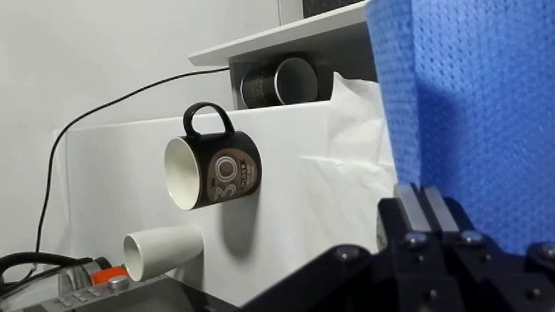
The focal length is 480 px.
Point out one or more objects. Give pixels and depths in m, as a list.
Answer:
- black mug [219, 170]: 0.569 m

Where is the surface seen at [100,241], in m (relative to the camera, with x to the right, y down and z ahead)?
(-0.401, 0.197, 1.135)

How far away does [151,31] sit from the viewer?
1.431 metres

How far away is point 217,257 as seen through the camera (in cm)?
72.6

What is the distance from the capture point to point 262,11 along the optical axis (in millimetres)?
1712

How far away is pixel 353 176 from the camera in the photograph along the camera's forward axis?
18.75 inches

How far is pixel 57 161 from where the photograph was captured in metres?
1.275

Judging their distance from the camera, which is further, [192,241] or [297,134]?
[192,241]

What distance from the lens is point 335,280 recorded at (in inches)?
4.32

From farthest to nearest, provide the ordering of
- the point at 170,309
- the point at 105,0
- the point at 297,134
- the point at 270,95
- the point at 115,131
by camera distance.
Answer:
1. the point at 105,0
2. the point at 115,131
3. the point at 270,95
4. the point at 170,309
5. the point at 297,134

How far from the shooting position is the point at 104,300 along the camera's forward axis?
765 mm

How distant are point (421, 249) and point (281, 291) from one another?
36mm

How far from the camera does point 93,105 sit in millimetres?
1332

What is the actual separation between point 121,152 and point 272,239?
18.86 inches

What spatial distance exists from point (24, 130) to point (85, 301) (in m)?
0.639

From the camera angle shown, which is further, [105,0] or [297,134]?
[105,0]

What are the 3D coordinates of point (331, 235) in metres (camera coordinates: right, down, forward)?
(0.059, 0.087, 0.516)

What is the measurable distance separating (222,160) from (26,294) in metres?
0.783
